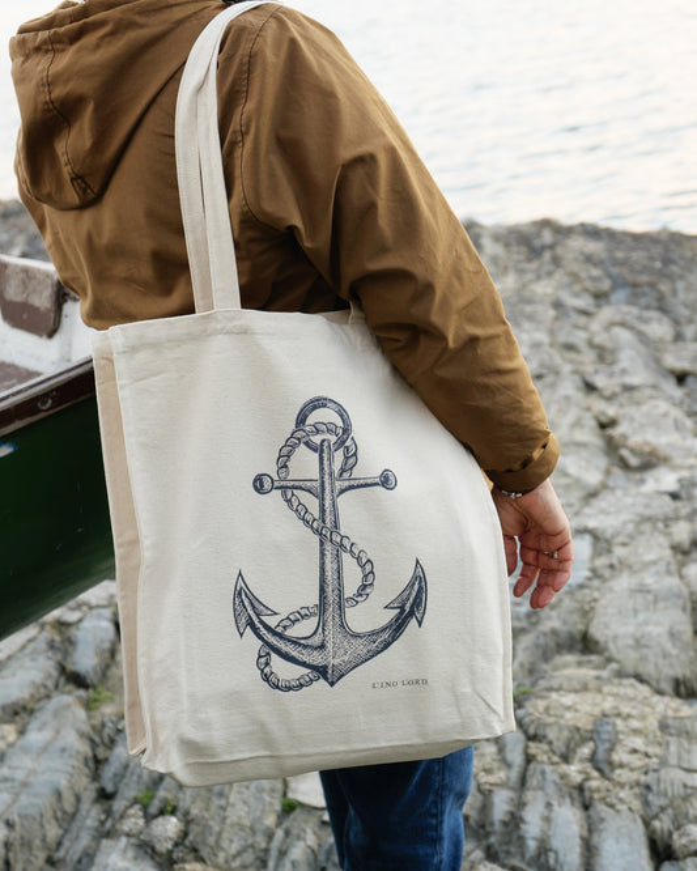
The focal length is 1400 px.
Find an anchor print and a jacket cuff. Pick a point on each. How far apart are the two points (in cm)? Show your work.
Anchor print: pixel (332, 603), depth ≈ 134.2 cm
Jacket cuff: pixel (528, 470), depth ≈ 147.5 cm
Offset across the image ≈ 24.1 cm
Depth offset = 147.5 − 134.2 = 13.3 cm
Distance = √(offset across the image² + depth offset²) = √(24.1² + 13.3²) = 27.5 cm
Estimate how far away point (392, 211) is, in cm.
130.7
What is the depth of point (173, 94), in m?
1.293
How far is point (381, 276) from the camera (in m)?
1.327
